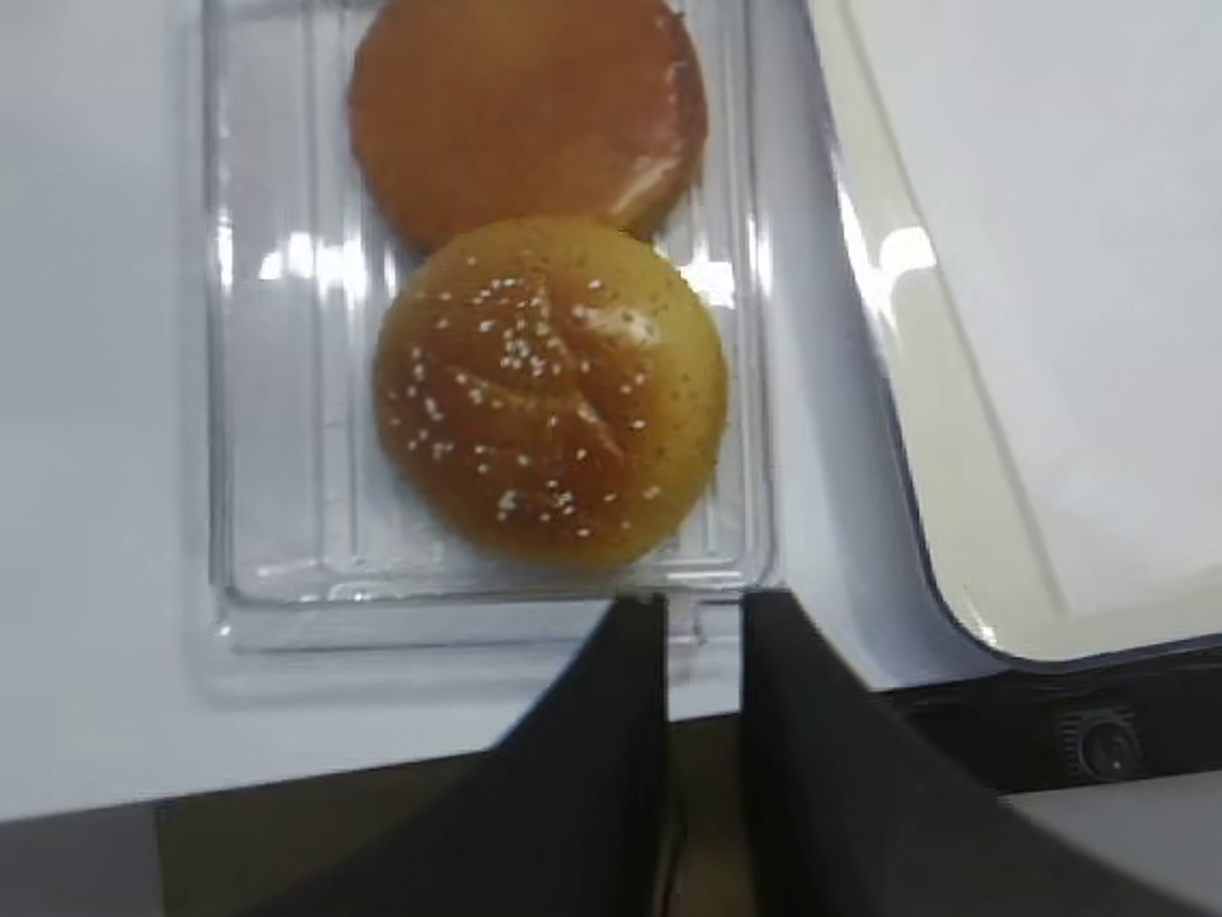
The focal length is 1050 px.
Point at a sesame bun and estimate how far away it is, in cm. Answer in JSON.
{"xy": [550, 387], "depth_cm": 25.1}
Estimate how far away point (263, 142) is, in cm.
30.5
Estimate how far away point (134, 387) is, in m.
0.303
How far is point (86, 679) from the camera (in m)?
0.298
